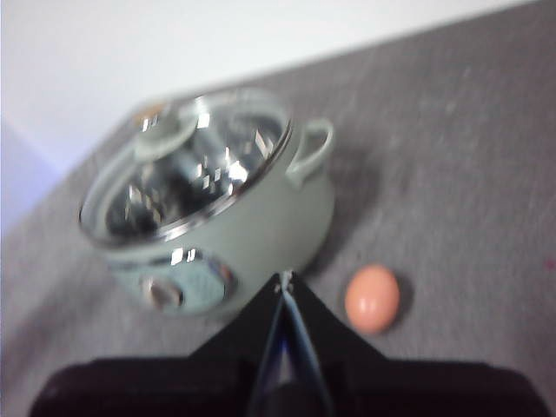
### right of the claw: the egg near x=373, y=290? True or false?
True.

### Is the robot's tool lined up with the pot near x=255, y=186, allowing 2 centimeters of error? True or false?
False.

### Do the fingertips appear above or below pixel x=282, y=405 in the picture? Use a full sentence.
In the picture, the fingertips are above pixel x=282, y=405.

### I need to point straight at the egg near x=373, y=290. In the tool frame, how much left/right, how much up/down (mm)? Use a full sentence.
It's 74 millimeters right and 108 millimeters down in the gripper's frame.

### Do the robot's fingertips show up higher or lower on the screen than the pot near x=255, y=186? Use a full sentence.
The robot's fingertips are lower in the image.

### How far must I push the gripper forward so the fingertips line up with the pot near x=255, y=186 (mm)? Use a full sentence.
Only counting the approach direction, the pot near x=255, y=186 is forward of the fingertip plane by 188 millimeters.

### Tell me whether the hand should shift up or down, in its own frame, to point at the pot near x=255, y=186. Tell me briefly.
The gripper should go down.

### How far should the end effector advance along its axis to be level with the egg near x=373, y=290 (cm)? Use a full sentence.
Along the tool axis, the egg near x=373, y=290 sits beyond the tool tip by 16.1 centimeters.

